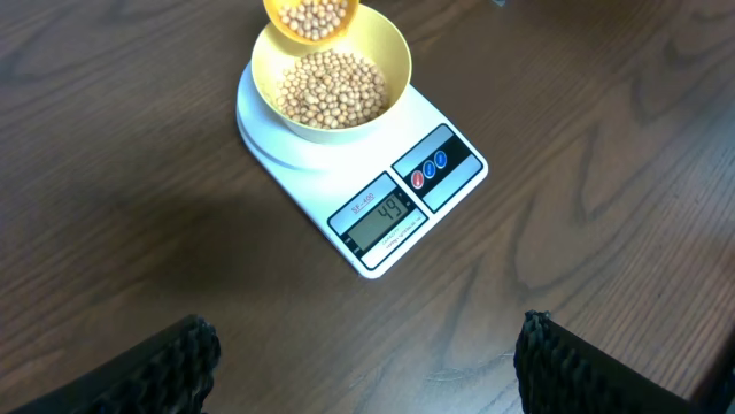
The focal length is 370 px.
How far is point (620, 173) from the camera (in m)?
0.37
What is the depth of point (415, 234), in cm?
31.3
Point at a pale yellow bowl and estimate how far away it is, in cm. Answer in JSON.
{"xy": [373, 39], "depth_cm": 31.3}
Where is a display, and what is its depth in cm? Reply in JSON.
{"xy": [388, 212], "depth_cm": 31.4}
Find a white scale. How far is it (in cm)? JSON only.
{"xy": [376, 188], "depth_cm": 31.7}
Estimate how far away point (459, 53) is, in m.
0.40
